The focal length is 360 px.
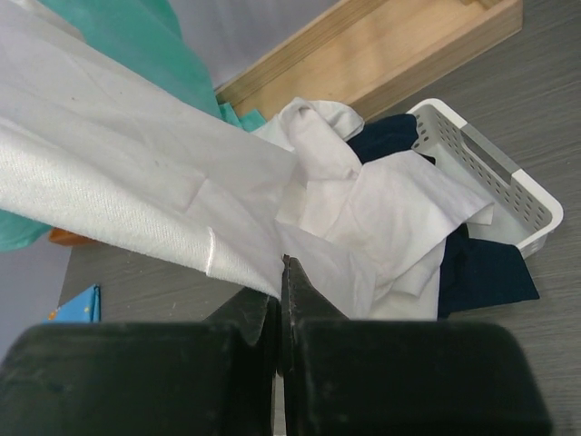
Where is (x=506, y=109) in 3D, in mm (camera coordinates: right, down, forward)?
(289, -148, 462)

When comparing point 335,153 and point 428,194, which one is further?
point 335,153

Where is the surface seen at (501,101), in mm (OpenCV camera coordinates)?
(288, -161, 470)

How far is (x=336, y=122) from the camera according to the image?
42.5cm

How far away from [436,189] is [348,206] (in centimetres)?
8.6

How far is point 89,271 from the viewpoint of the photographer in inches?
32.76

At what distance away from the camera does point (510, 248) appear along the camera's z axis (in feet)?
1.05

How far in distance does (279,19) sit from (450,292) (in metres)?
0.64

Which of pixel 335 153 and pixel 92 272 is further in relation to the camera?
pixel 92 272

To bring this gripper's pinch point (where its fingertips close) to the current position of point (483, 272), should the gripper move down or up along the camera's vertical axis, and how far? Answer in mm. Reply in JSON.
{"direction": "down", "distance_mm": 27}

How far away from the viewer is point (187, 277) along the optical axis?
655 millimetres

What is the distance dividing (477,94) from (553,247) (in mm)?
234

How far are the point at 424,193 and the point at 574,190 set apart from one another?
21.8 cm

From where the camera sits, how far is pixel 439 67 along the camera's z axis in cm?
51.6

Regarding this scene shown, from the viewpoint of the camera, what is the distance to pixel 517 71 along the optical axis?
1.553ft

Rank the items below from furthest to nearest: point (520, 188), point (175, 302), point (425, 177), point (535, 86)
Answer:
point (175, 302), point (535, 86), point (520, 188), point (425, 177)

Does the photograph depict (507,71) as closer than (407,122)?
No

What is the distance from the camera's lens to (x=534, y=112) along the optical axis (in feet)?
1.45

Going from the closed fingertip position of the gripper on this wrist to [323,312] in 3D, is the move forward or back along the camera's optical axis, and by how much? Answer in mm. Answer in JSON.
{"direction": "back", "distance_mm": 64}

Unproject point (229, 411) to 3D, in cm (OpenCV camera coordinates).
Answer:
(-0.7, 2.3, 4.2)

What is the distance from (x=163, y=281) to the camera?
2.242ft

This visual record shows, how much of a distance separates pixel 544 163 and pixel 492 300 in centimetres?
21.5

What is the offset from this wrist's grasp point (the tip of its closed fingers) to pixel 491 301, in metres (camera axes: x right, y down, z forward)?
(0.182, 0.051, 0.159)

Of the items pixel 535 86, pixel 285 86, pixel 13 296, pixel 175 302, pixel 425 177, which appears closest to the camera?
pixel 425 177

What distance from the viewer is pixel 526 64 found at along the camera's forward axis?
47.0 cm

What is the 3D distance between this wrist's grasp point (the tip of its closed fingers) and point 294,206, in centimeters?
20.0

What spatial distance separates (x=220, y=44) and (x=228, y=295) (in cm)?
53.6
